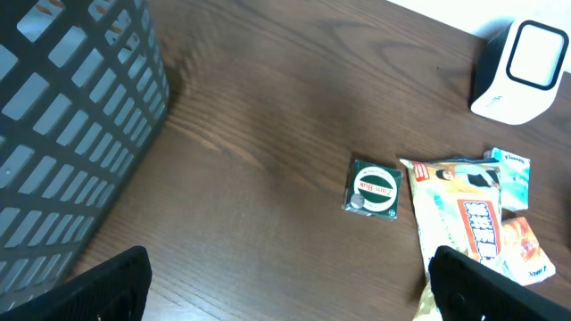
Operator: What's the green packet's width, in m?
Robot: The real-world width of the green packet is close to 0.064 m.
